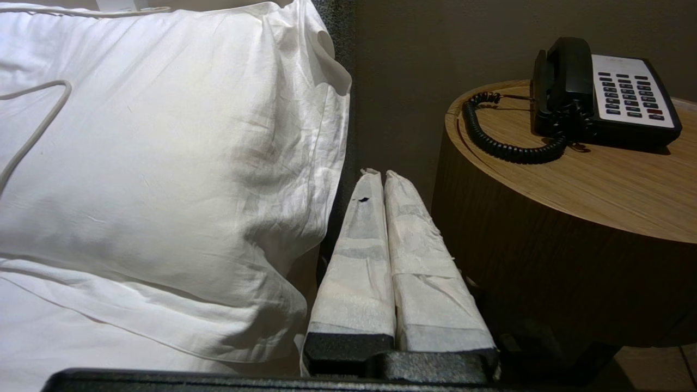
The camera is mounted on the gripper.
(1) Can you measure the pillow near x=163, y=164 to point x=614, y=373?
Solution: 38.2 inches
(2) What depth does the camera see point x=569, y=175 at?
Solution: 14.8 inches
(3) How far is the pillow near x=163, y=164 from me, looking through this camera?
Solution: 10.9 inches
